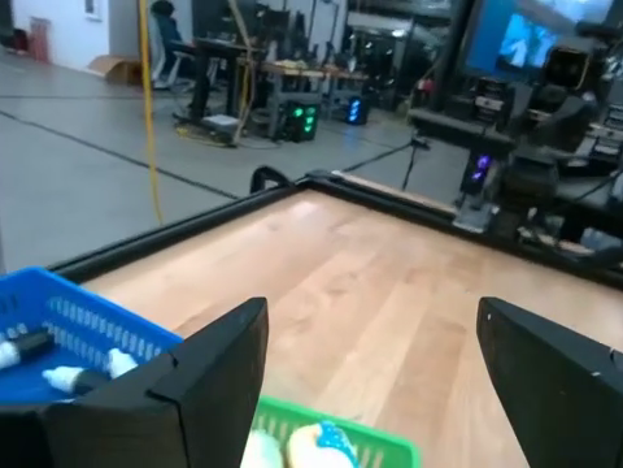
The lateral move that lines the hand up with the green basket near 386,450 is 0.8 inches to the right.
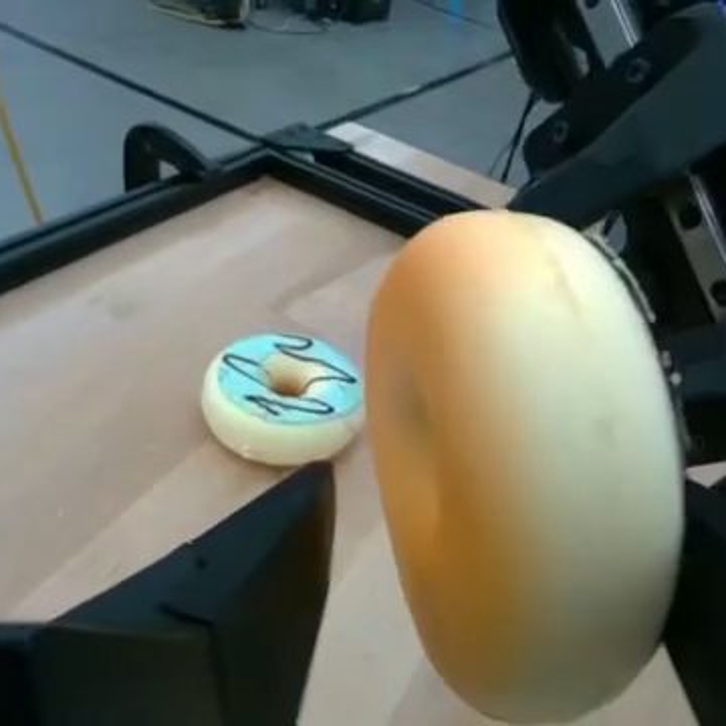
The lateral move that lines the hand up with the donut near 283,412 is 2.9 inches to the left.
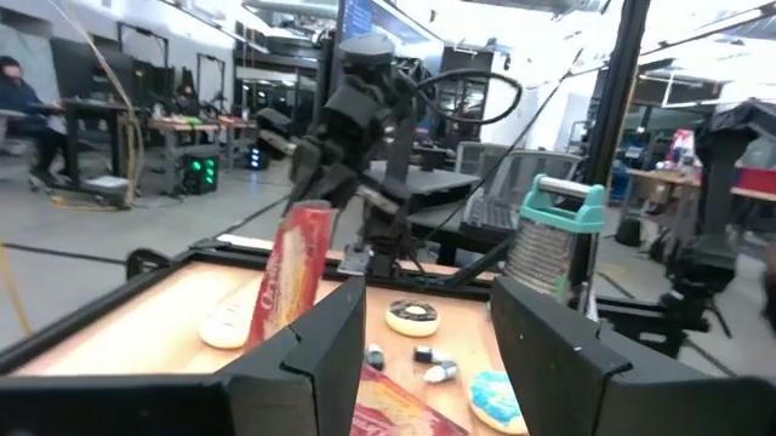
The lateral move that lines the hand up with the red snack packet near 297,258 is 3.6 inches to the left.
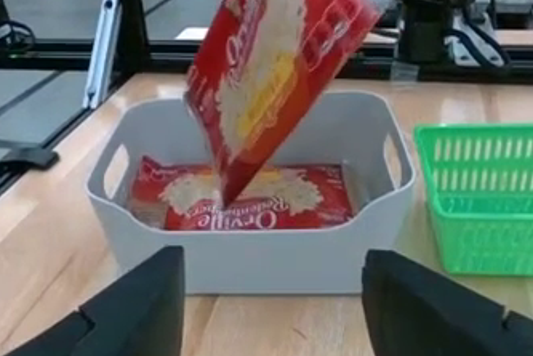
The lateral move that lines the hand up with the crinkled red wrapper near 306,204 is 1.7 inches to the right.
